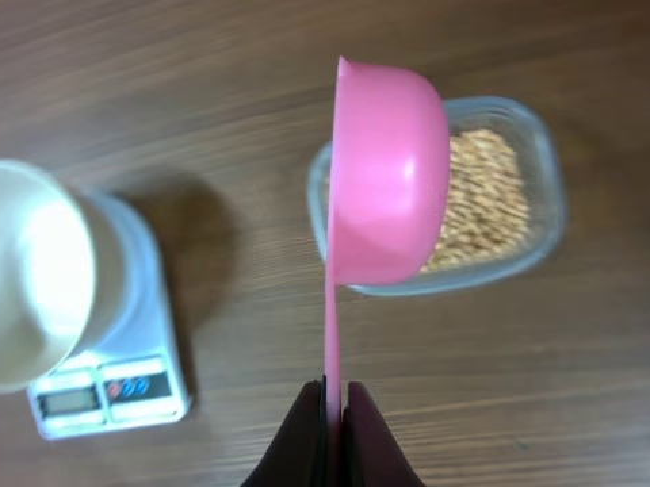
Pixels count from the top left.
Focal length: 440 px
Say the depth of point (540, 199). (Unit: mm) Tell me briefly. It's 280 mm away.
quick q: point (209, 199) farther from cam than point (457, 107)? yes
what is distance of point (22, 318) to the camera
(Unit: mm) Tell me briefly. Close to 389 mm.
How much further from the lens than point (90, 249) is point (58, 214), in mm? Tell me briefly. The gap is 70 mm.
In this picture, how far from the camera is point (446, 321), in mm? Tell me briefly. Depth: 354 mm.
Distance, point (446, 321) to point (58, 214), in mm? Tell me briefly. It's about 338 mm.
